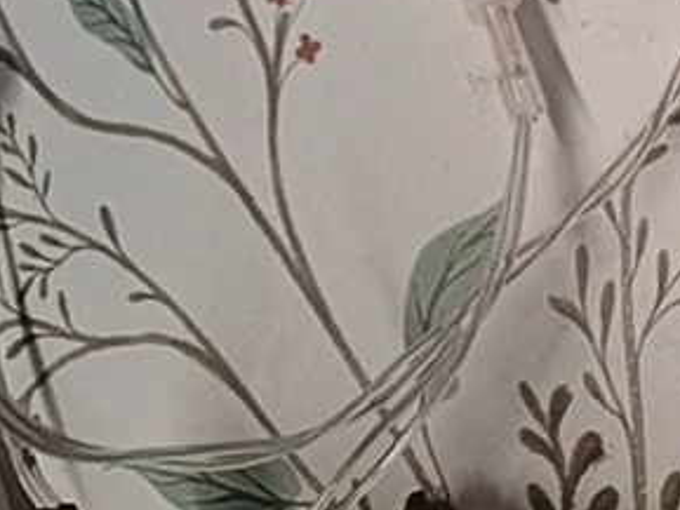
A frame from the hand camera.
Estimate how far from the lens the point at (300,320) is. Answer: Maybe 11.4 centimeters.
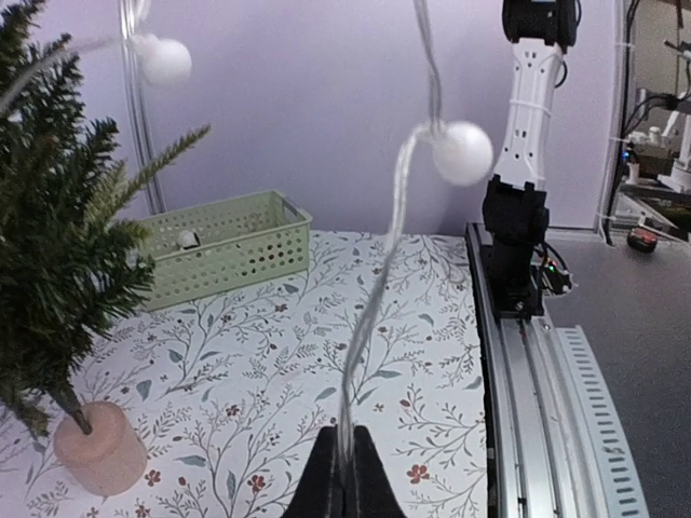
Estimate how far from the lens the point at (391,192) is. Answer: Maybe 72.1 centimeters.
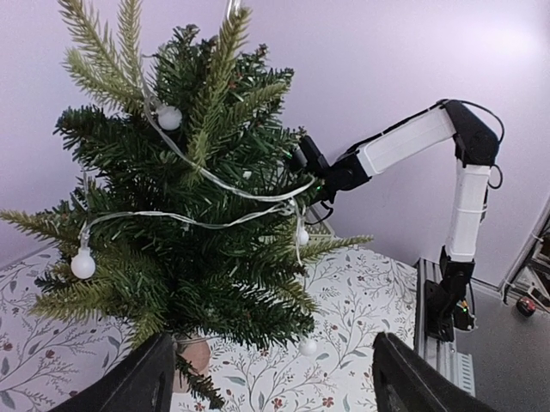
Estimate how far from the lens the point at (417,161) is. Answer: Maybe 68.8 centimeters.
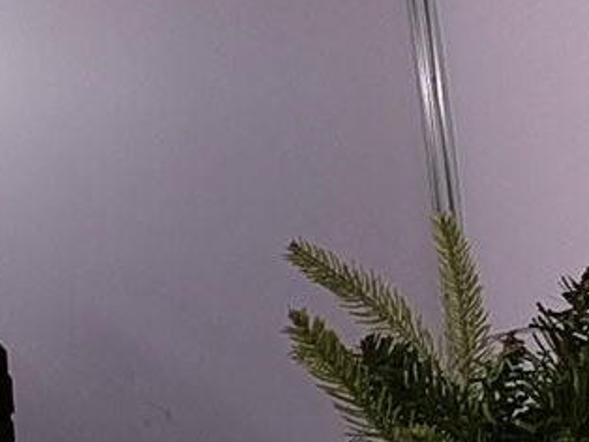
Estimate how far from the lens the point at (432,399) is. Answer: Maybe 23.0 centimeters.
